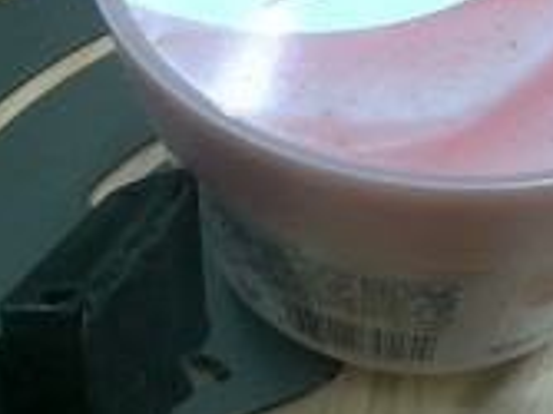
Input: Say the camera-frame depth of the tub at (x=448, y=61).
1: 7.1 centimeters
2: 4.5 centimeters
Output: 1
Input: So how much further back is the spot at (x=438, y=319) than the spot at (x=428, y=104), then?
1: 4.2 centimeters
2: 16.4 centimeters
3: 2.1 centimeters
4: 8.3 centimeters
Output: 3
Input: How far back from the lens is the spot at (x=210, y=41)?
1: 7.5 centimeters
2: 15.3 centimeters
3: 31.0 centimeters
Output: 1
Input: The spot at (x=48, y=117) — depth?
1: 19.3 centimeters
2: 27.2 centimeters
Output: 1
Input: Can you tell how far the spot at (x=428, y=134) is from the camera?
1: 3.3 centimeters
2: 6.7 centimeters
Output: 2
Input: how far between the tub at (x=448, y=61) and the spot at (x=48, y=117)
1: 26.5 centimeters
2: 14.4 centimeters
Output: 2
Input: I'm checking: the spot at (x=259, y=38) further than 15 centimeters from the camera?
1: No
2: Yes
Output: 1
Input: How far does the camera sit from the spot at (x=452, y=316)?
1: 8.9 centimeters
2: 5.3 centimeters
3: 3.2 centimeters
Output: 1
